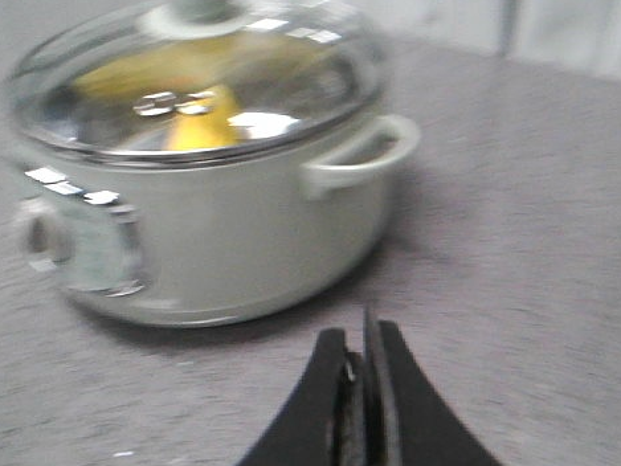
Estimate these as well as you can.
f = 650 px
How much farther away does the spot at pixel [507, 139] sit than the pot @ [207, 201]? No need to be exact.
approximately 0.25 m
How much distance lies between the pot @ [207, 201] and the corn @ [201, 123], point to point? No need to be exact.
approximately 0.04 m
What's the distance between the spot at pixel [299, 187] and the spot at pixel [229, 290]? No need to be exact.
approximately 0.08 m
How far off is the corn @ [201, 123] from whoever took this picture? No need to be exact.
approximately 0.35 m
The spot at pixel [339, 245] is how far from the camera? No need to be exact.
approximately 0.41 m
need distance the spot at pixel [339, 245] to the spot at pixel [507, 139]
No need to be exact.
approximately 0.27 m
